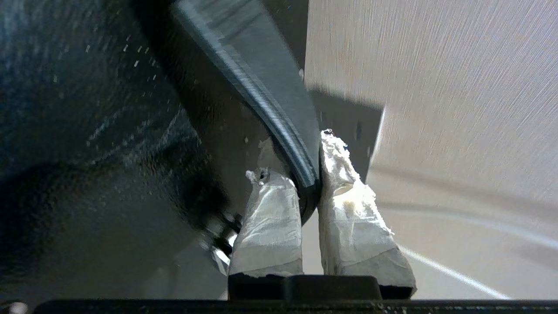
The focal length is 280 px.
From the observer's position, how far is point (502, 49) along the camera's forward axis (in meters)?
0.19

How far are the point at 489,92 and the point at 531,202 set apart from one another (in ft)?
0.52

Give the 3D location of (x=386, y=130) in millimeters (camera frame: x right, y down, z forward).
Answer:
(115, -31, 307)

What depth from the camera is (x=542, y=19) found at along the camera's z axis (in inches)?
6.65

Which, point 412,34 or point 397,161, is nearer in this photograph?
point 412,34

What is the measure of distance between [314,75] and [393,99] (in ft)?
0.27

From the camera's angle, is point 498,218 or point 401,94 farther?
point 498,218

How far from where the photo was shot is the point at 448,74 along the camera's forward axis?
22.3 centimetres

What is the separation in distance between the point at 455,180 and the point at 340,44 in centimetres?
21.0

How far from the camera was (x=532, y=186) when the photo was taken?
0.913ft

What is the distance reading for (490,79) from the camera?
0.695ft

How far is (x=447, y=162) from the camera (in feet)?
1.01

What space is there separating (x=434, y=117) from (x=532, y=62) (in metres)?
0.08

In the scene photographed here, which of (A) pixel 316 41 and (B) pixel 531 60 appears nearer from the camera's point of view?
(B) pixel 531 60

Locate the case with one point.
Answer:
(279, 114)

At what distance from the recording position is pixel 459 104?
24.1cm

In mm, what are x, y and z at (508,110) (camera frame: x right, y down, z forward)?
(182, -39, 225)

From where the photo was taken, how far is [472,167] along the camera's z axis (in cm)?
29.4
